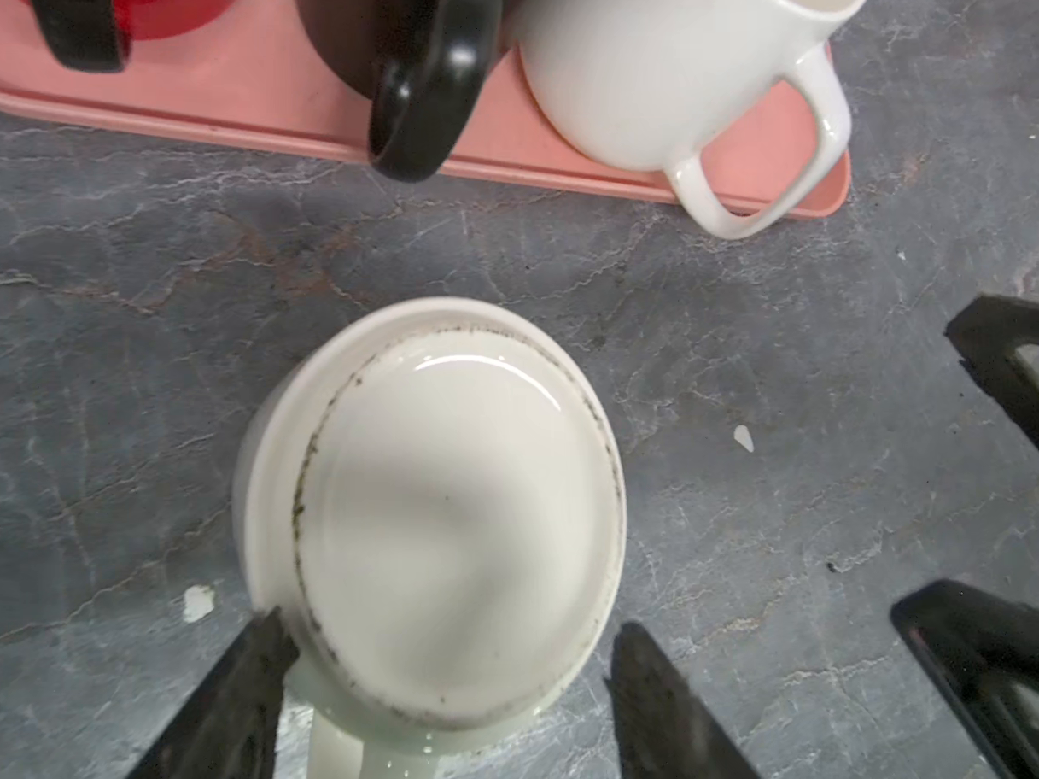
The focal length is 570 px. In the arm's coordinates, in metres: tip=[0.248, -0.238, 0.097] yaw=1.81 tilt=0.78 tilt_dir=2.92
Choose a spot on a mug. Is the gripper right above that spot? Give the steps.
Mug: pixel (426, 491)
Going straight down, the gripper lands at: (418, 631)
Offset right in the picture ≈ 0.002 m
Offset up in the picture ≈ 0.023 m
Picture right, in the arm's axes = (cos(yaw), sin(yaw)) = (cos(1.81), sin(1.81)) = (-0.237, 0.972)
Picture up, in the arm's axes = (-sin(yaw), cos(yaw)) = (-0.972, -0.237)
Move = offset right × picture right + offset up × picture up = 0.002 × (-0.237, 0.972) + 0.023 × (-0.972, -0.237) = (-0.023, -0.004) m
Target = tip + move = (0.248, -0.238) + (-0.023, -0.004) = (0.225, -0.242) m
Distance to move = √((-0.023)² + (-0.004)²) = 0.023 m
Lined up (within 0.02 m)? 0.023 ≥ 0.02, so no
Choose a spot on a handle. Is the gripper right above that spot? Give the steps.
Handle: pixel (426, 96)
Going straight down, the gripper lands at: (418, 631)
Offset right in the picture ≈ 0.005 m
Offset up in the picture ≈ 0.108 m
Picture right, in the arm's axes = (cos(yaw), sin(yaw)) = (cos(1.81), sin(1.81)) = (-0.237, 0.972)
Picture up, in the arm's axes = (-sin(yaw), cos(yaw)) = (-0.972, -0.237)
Move = offset right × picture right + offset up × picture up = 0.005 × (-0.237, 0.972) + 0.108 × (-0.972, -0.237) = (-0.106, -0.021) m
Target = tip + move = (0.248, -0.238) + (-0.106, -0.021) = (0.142, -0.259) m
Distance to move = √((-0.106)² + (-0.021)²) = 0.108 m
Lined up (within 0.02 m)? 0.108 ≥ 0.02, so no
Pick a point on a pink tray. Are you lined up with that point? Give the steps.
Pink tray: pixel (238, 85)
Going straight down, the gripper lands at: (418, 631)
Offset right in the picture ≈ -0.035 m
Offset up in the picture ≈ 0.141 m
Picture right, in the arm's axes = (cos(yaw), sin(yaw)) = (cos(1.81), sin(1.81)) = (-0.237, 0.972)
Picture up, in the arm's axes = (-sin(yaw), cos(yaw)) = (-0.972, -0.237)
Move = offset right × picture right + offset up × picture up = -0.035 × (-0.237, 0.972) + 0.141 × (-0.972, -0.237) = (-0.129, -0.067) m
Target = tip + move = (0.248, -0.238) + (-0.129, -0.067) = (0.119, -0.305) m
Distance to move = √((-0.129)² + (-0.067)²) = 0.145 m
Lined up (within 0.02 m)? 0.145 ≥ 0.02, so no
